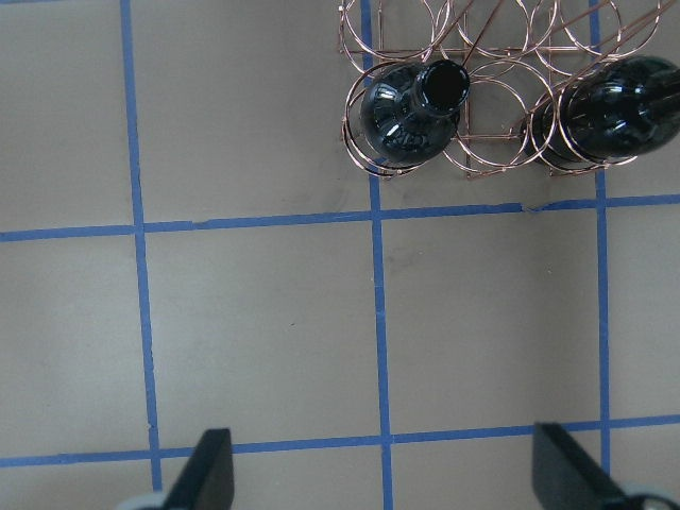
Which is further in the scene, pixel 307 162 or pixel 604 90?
pixel 307 162

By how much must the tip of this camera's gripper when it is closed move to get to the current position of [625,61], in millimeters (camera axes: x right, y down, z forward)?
(194, -199, 197)

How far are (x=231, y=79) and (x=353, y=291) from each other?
25.1 centimetres

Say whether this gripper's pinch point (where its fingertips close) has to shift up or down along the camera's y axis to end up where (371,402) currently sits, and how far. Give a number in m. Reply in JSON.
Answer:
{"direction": "down", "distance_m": 0.099}

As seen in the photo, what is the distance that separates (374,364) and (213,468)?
0.411m

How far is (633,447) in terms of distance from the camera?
53.7 cm

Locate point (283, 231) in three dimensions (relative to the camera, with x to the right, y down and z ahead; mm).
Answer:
(-61, -25, 514)

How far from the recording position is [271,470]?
20.81 inches

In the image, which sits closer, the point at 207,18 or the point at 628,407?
the point at 207,18

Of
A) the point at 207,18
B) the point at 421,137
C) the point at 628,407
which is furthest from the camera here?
the point at 628,407

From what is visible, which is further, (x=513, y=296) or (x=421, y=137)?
(x=513, y=296)

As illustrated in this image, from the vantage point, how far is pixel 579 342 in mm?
529

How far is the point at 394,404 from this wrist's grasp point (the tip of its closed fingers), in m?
0.384

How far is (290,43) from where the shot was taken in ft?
1.650

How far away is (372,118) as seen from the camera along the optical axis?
348 mm

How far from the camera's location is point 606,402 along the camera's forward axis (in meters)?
0.534

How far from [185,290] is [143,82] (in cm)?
21.6

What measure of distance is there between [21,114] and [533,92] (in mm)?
525

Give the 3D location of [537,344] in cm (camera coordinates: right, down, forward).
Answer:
(20.8, 9.6, 52.8)

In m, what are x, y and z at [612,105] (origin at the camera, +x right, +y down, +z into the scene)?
(0.192, -0.106, 0.350)

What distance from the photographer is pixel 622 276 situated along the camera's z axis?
52.6 cm

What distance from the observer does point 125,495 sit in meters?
0.527

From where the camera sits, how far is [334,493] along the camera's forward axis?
53.2cm

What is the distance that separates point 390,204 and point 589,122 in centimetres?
20.3

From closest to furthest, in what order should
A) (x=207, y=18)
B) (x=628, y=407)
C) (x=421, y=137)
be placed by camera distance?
(x=421, y=137), (x=207, y=18), (x=628, y=407)

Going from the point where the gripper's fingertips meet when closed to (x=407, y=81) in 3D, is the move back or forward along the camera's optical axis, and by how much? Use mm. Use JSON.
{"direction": "forward", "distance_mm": 169}

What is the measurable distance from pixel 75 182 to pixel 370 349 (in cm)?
35.0
